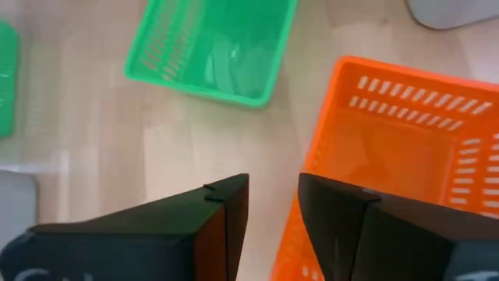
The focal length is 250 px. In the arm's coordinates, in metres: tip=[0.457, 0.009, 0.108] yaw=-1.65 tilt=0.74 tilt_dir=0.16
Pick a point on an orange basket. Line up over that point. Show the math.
Orange basket: pixel (405, 148)
Spot straight below the gripper: (292, 210)
Error right in the picture ≈ 0.089 m
Error up in the picture ≈ 0.043 m
Picture right, in the arm's axes = (cos(yaw), sin(yaw)) = (cos(-1.65), sin(-1.65)) = (-0.079, -0.997)
Picture up, in the arm's axes = (-sin(yaw), cos(yaw)) = (0.997, -0.079)
Move = error right · picture right + error up · picture up = 0.089 · (-0.079, -0.997) + 0.043 · (0.997, -0.079) = (0.036, -0.092) m
Goal = tip + move = (0.457, 0.009) + (0.036, -0.092) = (0.493, -0.083) m
Length of the move = √(0.036² + (-0.092)²) = 0.099 m
Lined up to begin with (within 0.02 m)? 0.099 ≥ 0.02, so no
